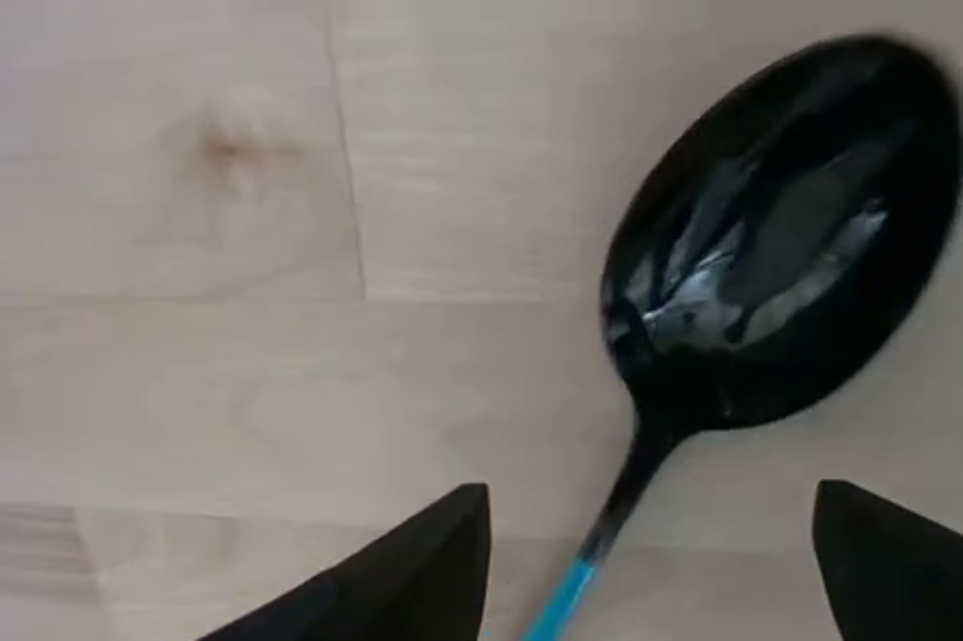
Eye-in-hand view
TCP correction for the dark bowl at (784, 201): Right 18 millimeters / up 46 millimeters.
camera range to the dark bowl at (784, 201): 99 millimeters.
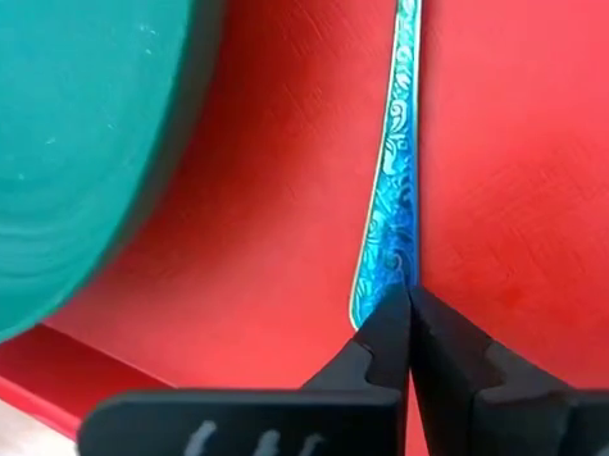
TCP correction for the plate at (57, 154): Left 123 millimeters / up 29 millimeters.
camera range to the plate at (57, 154): 150 millimeters.
